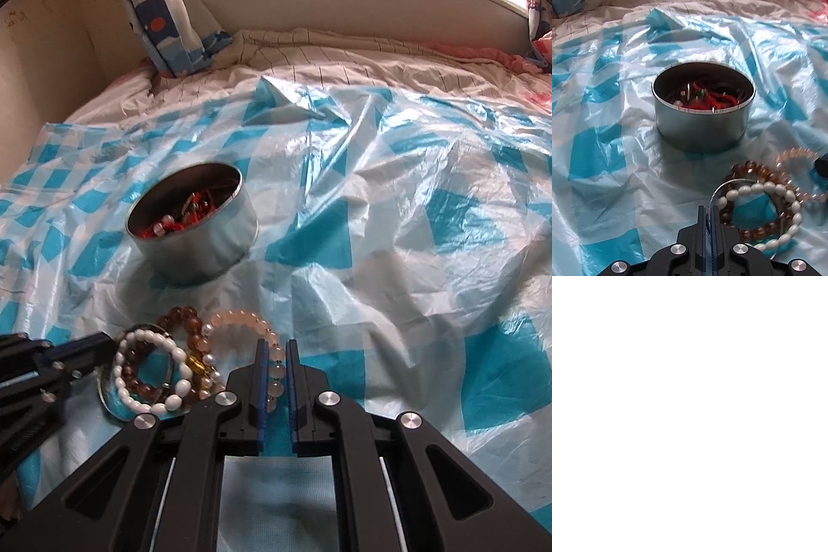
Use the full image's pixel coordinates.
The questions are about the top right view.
Would a 0.2 metres slot accommodate the round metal tin @ (702, 111) widthwise?
yep
Find the distance between the shallow metal lid @ (701, 126) and the round metal tin @ (702, 111). I need it in m.
0.015 metres
